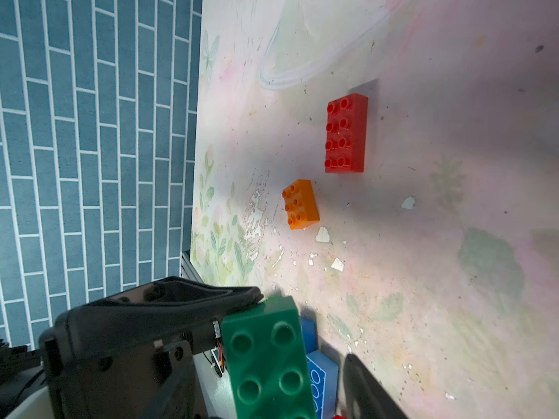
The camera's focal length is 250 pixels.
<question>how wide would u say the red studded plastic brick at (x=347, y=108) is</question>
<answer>Maybe 4 cm.</answer>
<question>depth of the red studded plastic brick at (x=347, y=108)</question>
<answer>Its depth is about 23 cm.</answer>
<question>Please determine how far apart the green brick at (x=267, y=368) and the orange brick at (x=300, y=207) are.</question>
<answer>About 22 cm apart.</answer>
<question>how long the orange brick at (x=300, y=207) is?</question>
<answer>close to 5 cm</answer>
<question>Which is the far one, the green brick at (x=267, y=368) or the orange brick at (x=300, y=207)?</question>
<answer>The orange brick, I'd say.</answer>
